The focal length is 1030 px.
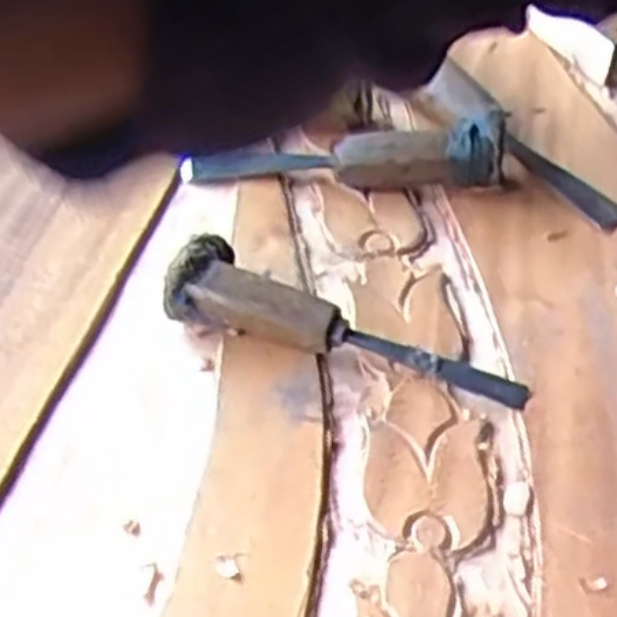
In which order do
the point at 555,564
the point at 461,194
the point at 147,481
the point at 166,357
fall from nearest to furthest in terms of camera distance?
the point at 555,564
the point at 147,481
the point at 166,357
the point at 461,194

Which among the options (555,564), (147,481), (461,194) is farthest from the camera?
(461,194)

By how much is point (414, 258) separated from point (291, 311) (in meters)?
0.10

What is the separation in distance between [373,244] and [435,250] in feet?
0.11

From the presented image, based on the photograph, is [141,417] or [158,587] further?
[141,417]

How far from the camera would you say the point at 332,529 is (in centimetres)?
42.7

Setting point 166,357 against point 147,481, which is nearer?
point 147,481

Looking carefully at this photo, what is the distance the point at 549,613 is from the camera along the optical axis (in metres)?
0.40

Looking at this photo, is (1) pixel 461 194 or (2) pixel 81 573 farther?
(1) pixel 461 194

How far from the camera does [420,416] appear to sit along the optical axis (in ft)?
1.53

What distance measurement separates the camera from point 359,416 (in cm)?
47.2

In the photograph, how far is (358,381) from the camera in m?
0.49

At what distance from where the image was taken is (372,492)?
0.44 metres

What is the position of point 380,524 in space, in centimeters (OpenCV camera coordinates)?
(3.0, 9.1, 42.7)

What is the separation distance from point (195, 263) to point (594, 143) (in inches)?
10.75

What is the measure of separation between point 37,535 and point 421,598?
160 millimetres

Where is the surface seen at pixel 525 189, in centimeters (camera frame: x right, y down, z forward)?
(12.5, -6.8, 58.7)

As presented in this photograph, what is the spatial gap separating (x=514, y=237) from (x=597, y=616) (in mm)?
225

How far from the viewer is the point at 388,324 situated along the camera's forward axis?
50.6 cm

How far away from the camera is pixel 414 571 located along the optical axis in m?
0.41

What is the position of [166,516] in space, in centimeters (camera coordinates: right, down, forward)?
(-6.0, 8.8, 43.6)

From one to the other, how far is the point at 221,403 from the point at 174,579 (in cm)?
8.9

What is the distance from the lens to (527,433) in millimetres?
460
